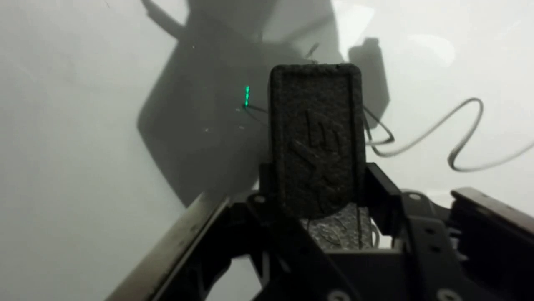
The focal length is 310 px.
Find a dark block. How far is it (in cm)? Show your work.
Pixel: (317, 125)
Edge pixels: (313, 64), (320, 218)
Size in pixels = √((320 - 313)² + (218 - 64)²) = 154 px
Physical size ≈ 8.1 cm
Distance = focal length · physical size / size in pixels = 310 · 8.1 / 154 = 16.3 cm
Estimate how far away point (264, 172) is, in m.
0.15
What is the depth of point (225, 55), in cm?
22.7
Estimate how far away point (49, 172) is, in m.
0.24
